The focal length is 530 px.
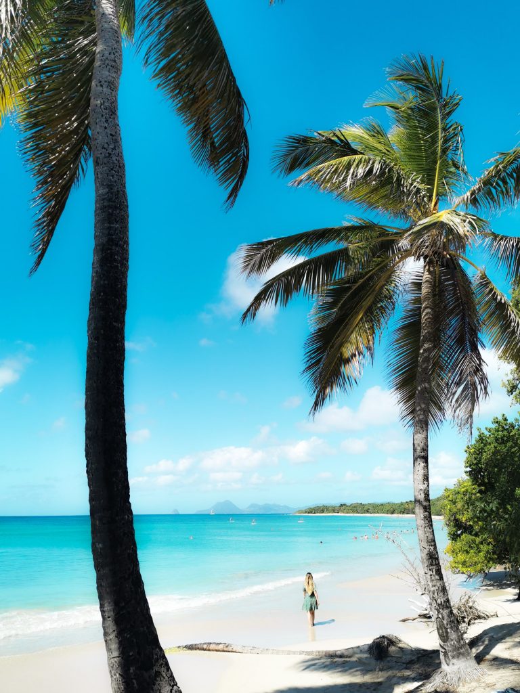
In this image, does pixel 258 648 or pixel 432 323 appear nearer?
pixel 432 323

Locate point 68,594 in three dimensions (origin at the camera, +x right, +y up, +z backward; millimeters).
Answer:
(-8305, -10736, -22766)

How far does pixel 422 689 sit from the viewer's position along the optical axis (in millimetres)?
6262

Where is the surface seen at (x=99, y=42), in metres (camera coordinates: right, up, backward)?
(-1.48, 2.82, -4.88)

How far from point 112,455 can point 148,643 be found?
119cm

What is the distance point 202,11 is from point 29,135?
228 cm

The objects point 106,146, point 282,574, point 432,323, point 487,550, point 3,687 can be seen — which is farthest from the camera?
point 282,574

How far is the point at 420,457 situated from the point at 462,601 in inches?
207

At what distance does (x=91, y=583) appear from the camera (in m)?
27.3

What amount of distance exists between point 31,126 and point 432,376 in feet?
22.2

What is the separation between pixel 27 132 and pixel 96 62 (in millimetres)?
1543

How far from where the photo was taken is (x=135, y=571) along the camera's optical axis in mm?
3391

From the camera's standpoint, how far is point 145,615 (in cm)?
338

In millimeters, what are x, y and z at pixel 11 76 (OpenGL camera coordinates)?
(-2706, 2934, -5723)

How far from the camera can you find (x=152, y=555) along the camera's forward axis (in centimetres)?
4119

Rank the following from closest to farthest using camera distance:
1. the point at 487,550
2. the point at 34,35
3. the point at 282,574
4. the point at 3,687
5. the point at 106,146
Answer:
the point at 106,146
the point at 34,35
the point at 3,687
the point at 487,550
the point at 282,574

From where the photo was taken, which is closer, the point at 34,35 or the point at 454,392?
the point at 34,35

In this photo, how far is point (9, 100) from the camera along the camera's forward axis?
643 centimetres

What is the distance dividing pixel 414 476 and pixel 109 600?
15.7ft

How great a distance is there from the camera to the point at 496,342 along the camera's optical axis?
8.48 metres

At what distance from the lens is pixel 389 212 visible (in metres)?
8.84

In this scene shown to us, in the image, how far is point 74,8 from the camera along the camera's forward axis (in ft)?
20.5

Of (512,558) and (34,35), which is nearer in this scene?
(34,35)
